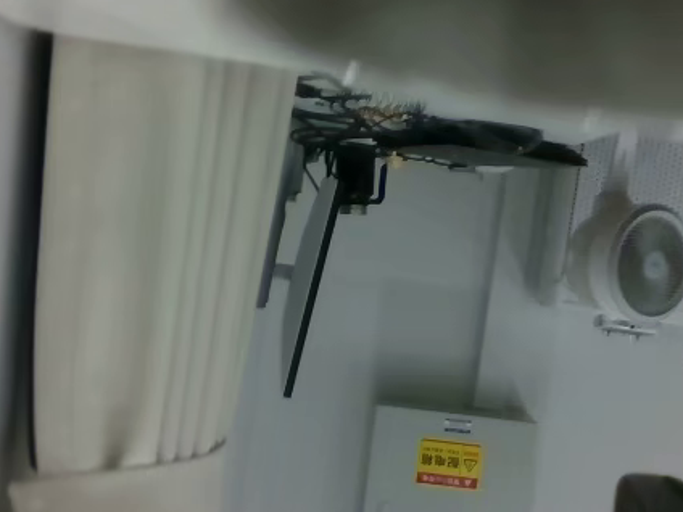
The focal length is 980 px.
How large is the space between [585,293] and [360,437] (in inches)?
39.09

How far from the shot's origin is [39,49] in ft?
2.595

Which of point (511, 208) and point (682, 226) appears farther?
point (511, 208)

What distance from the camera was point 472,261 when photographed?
3422 millimetres

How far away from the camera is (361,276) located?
3.449 m

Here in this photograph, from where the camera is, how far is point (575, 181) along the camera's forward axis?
329.6 cm

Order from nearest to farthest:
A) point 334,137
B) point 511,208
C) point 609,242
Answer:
1. point 334,137
2. point 609,242
3. point 511,208

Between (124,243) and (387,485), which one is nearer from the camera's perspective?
(124,243)

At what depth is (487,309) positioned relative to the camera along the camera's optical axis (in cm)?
342.4

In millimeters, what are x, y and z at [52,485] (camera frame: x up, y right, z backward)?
(-186, -233, -790)

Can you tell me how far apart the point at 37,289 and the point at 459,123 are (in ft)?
3.262

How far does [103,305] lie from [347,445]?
9.154 ft

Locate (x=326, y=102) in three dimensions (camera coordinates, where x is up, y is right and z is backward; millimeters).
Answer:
(243, -24, -1551)

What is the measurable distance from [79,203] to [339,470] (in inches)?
112.02

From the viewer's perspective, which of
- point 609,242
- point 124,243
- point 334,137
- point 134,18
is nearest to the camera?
point 134,18

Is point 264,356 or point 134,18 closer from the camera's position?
point 134,18

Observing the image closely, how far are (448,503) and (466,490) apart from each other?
7.8 centimetres

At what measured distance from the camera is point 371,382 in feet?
11.362

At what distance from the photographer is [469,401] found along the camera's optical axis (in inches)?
135.51

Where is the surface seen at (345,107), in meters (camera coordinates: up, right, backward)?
(0.241, 0.006, -1.590)

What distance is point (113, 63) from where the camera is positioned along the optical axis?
0.759 m

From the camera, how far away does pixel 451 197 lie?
3.416 m

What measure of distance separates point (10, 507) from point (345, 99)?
84.6cm
